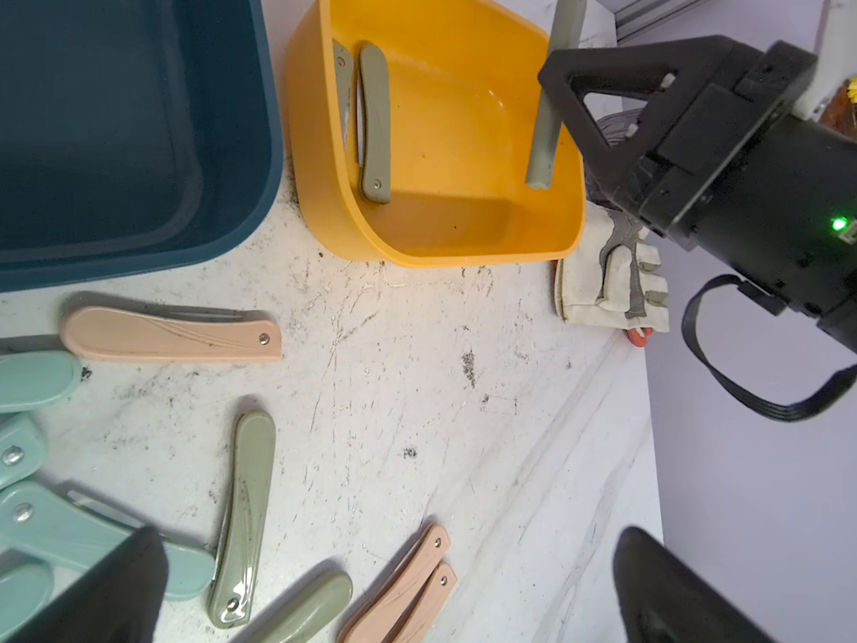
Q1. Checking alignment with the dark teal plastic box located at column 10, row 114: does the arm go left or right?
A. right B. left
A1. B

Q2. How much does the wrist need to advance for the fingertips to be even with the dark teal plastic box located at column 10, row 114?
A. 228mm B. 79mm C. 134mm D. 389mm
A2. C

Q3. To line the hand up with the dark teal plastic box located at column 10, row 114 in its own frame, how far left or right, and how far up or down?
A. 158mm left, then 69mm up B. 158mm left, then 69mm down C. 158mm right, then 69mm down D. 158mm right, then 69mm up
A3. A

